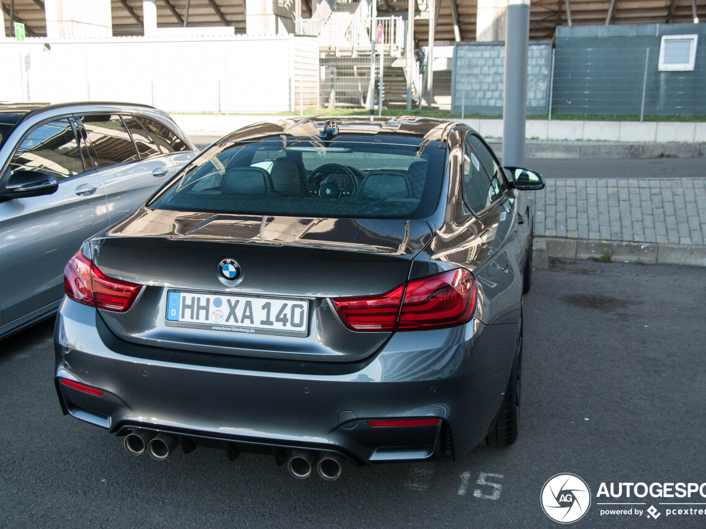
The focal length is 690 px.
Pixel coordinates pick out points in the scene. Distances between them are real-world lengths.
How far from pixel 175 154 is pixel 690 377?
456cm

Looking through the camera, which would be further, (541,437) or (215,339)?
(541,437)

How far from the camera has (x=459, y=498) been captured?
9.40 feet

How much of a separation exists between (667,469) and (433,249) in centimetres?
157

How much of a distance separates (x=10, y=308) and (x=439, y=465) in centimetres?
279

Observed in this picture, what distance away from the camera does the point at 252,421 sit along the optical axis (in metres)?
2.40

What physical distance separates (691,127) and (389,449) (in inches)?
738

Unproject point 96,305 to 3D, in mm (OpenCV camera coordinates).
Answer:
(-987, 159, 2615)

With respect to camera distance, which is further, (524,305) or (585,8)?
(585,8)

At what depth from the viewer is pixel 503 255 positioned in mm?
3202

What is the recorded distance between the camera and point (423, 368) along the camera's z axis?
93.4 inches

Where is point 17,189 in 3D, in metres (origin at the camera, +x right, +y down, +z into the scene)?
(-2.05, -0.46, 4.15)

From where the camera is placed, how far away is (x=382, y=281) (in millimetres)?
2349

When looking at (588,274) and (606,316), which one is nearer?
(606,316)

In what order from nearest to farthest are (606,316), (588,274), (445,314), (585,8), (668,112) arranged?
(445,314)
(606,316)
(588,274)
(668,112)
(585,8)

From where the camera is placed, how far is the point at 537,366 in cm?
434

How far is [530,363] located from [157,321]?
2673 millimetres

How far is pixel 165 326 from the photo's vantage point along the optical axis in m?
2.49

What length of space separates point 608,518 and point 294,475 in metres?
1.28

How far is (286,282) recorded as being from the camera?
2.36 metres

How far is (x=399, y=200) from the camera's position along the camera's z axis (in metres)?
2.95

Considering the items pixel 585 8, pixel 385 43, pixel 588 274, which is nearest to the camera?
pixel 588 274

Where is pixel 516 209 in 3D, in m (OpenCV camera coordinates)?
(1.06, -0.36, 4.46)
